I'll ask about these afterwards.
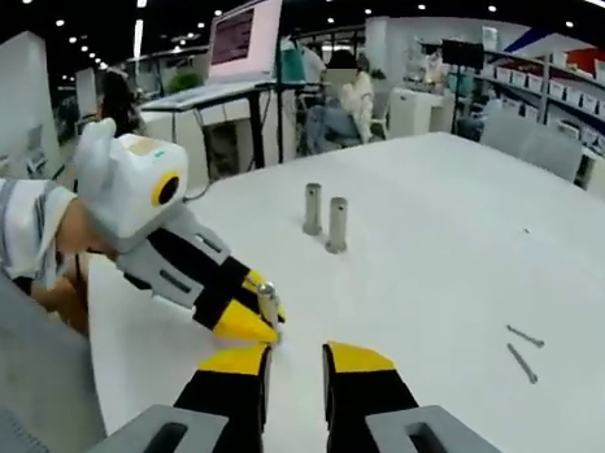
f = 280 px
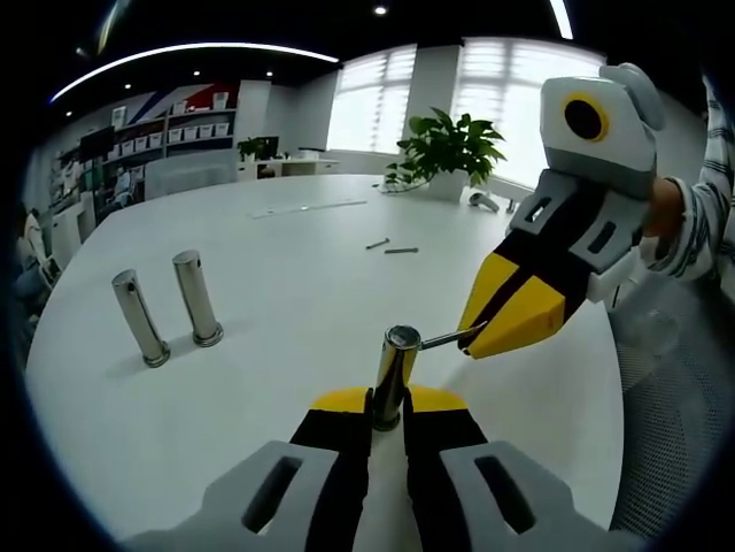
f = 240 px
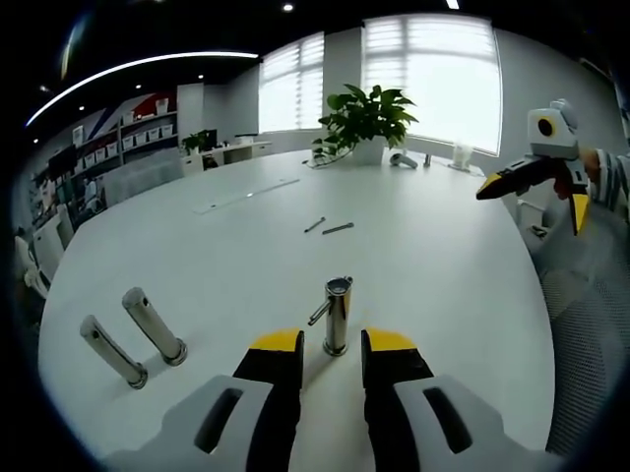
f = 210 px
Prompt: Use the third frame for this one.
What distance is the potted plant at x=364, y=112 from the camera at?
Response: 718 millimetres

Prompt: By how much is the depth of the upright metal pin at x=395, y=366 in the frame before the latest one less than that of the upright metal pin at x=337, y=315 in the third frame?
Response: 20 millimetres

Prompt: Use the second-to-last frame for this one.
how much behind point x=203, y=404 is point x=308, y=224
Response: 287 millimetres

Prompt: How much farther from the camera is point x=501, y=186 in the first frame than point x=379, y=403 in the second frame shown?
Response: 407 millimetres

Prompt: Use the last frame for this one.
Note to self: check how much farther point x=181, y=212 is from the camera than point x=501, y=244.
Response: 98 millimetres

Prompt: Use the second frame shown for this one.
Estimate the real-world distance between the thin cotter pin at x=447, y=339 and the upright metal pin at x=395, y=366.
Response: 26 millimetres

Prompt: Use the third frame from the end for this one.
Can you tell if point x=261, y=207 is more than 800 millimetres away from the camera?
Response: no

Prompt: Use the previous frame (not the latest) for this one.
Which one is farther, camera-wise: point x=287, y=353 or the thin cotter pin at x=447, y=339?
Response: point x=287, y=353

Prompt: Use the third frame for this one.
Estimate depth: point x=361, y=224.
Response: 317 millimetres

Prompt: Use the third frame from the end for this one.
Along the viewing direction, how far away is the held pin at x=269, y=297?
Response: 194 millimetres

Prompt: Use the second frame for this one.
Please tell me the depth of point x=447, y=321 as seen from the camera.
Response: 207 millimetres

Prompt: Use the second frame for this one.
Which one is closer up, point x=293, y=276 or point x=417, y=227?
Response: point x=293, y=276

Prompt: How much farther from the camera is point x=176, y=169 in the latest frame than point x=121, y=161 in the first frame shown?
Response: 605 millimetres

